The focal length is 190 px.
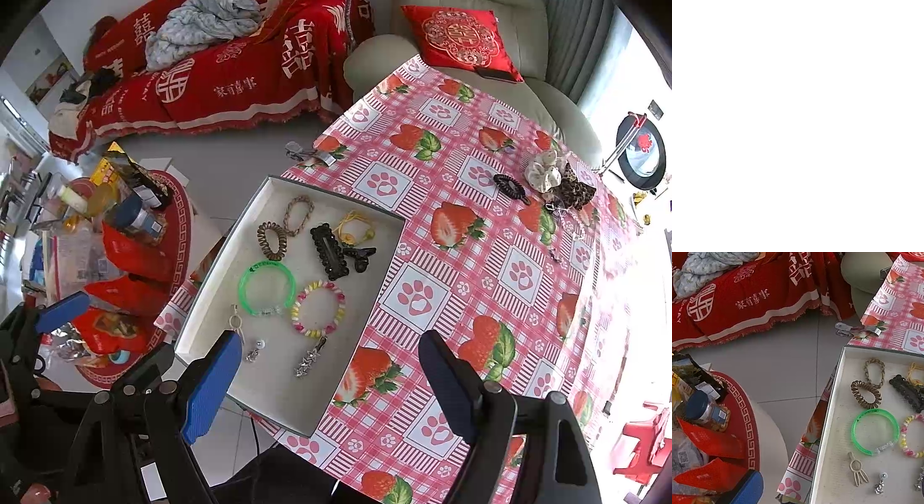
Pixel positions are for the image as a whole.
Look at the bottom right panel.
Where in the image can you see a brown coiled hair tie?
[866, 398]

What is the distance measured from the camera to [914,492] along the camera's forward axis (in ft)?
0.683

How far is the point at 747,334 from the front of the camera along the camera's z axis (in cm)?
128.2

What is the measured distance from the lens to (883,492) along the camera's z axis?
0.225m

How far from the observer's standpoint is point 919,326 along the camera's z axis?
371 mm

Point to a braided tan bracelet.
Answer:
(874, 370)

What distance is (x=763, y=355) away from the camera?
121.1cm

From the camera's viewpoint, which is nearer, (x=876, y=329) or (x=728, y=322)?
(x=876, y=329)

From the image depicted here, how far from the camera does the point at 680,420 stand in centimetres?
44.0

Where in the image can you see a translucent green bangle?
(874, 433)

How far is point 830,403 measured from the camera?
295mm

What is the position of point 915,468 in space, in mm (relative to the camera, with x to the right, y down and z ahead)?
(176, 134, 226)

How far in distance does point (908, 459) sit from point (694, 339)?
1517mm

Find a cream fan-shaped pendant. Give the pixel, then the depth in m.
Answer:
(857, 473), 0.250 m

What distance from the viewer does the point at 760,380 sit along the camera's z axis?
44.15 inches

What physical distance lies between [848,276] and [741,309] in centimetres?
68.1

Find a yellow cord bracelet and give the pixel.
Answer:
(918,373)

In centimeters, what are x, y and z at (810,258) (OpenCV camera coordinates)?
(2.3, -61.2, 84.2)

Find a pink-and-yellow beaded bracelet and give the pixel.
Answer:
(918, 436)

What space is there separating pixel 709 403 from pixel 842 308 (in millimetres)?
844

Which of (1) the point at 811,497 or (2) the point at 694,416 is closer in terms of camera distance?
(1) the point at 811,497

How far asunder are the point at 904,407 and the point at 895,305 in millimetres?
291

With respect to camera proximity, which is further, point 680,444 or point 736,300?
point 736,300
